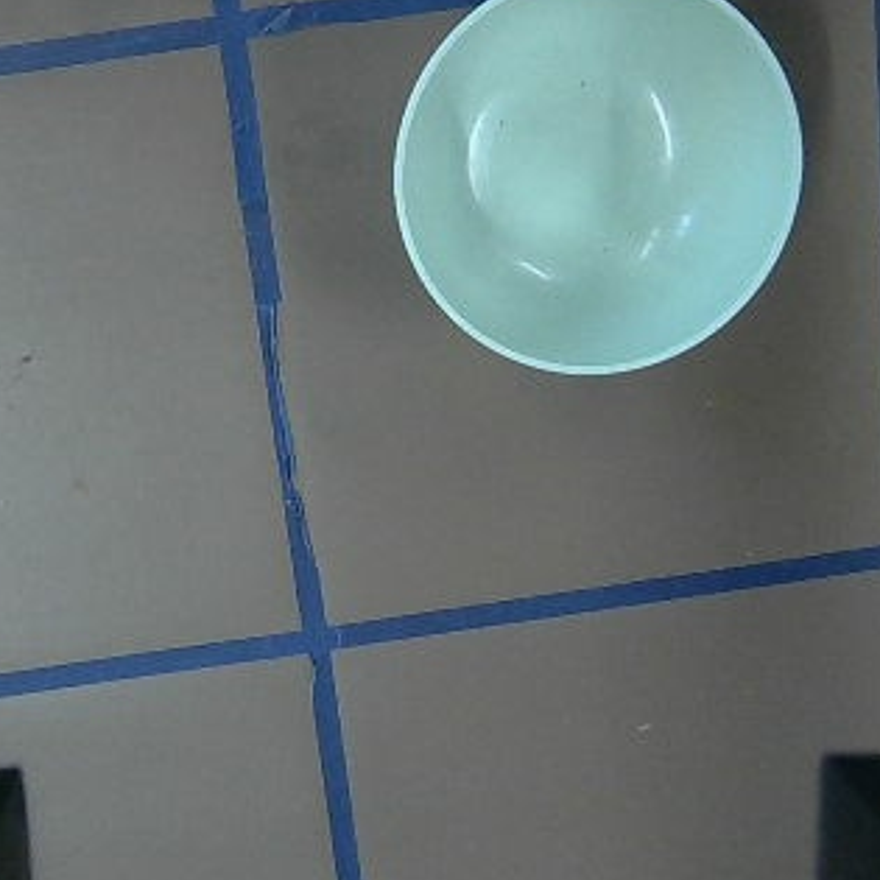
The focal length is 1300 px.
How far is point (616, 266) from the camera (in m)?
0.48
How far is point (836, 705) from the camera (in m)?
0.54
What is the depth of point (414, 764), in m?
0.54
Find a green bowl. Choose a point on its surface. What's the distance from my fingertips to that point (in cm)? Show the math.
Where the fingertips would meet: at (414, 789), depth ≈ 16.0 cm
Green bowl: at (602, 141), depth ≈ 48.0 cm
Ahead = object depth − fingertip depth = 48.0 − 16.0 = 32.0 cm
Right of the fingertips ≈ 9.3 cm
Down from the fingertips ≈ -12.4 cm
Total distance = √(ahead² + right² + down²) = √(32.0² + 9.3² + (-12.4)²) = 35.6 cm
